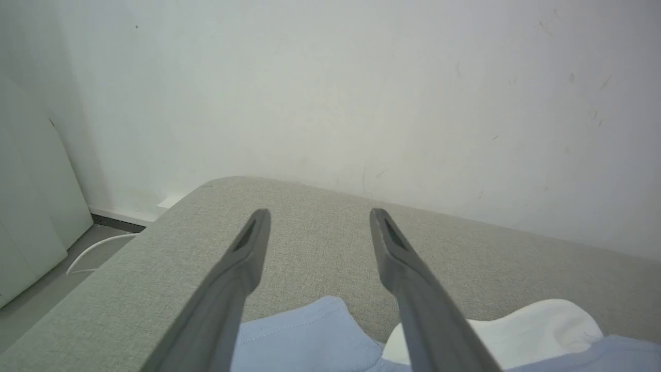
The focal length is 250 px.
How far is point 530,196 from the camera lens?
0.550 meters

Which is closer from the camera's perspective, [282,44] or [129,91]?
[282,44]

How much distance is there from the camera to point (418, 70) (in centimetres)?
46.9

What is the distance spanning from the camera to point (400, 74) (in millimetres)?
477

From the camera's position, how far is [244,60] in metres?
0.510

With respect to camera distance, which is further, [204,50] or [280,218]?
[204,50]

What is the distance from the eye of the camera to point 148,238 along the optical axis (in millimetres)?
312

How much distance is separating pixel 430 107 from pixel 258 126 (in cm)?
36.8

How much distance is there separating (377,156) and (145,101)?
1.817ft

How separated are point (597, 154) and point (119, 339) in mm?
786

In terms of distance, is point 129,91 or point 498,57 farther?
point 129,91

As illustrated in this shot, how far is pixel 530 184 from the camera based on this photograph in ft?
1.759

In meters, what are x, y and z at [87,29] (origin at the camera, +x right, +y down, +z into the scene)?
(-0.525, -0.330, 0.525)

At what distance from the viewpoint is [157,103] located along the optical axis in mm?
588

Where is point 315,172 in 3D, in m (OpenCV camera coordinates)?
(-0.029, -0.019, 0.609)

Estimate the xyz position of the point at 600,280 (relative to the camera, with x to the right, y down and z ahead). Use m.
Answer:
(0.369, 0.135, 0.322)

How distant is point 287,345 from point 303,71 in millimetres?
460

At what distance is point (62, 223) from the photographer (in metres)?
0.676

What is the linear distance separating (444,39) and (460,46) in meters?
0.031

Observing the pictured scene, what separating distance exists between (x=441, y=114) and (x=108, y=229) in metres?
1.044

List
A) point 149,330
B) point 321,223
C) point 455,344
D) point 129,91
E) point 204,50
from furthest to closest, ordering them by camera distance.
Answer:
point 129,91 > point 204,50 > point 321,223 > point 149,330 > point 455,344

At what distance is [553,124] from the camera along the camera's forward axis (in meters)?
0.472

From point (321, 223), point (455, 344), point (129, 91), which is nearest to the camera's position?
point (455, 344)
